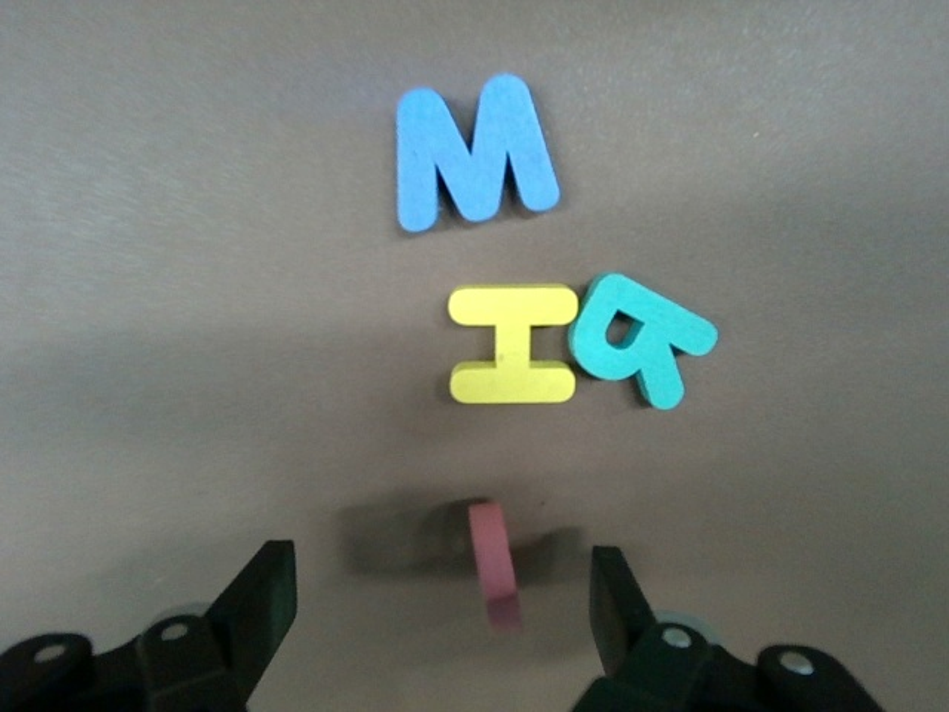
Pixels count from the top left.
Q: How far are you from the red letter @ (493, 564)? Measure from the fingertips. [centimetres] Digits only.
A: 2.8
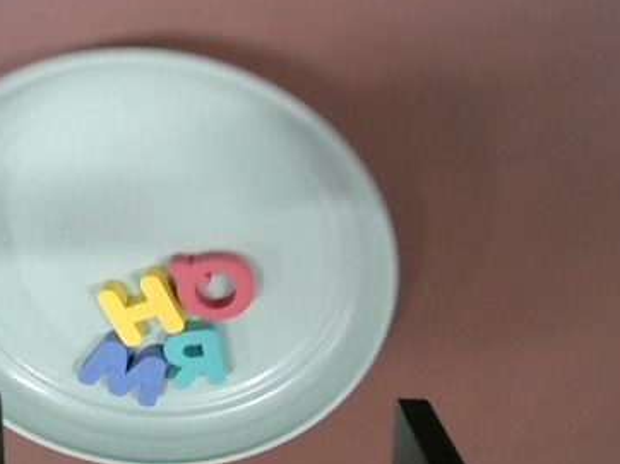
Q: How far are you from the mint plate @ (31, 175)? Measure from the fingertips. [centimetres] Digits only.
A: 14.8
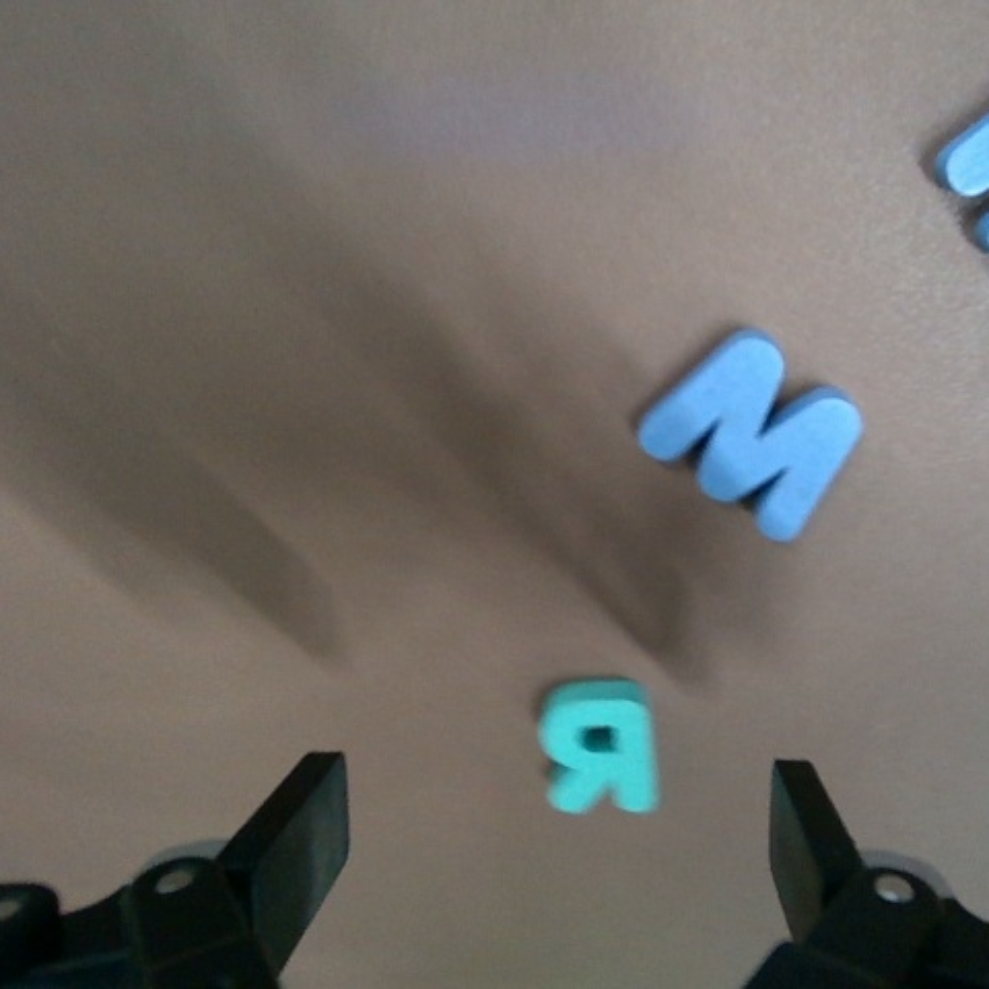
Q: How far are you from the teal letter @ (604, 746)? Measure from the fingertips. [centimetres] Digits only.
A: 2.6
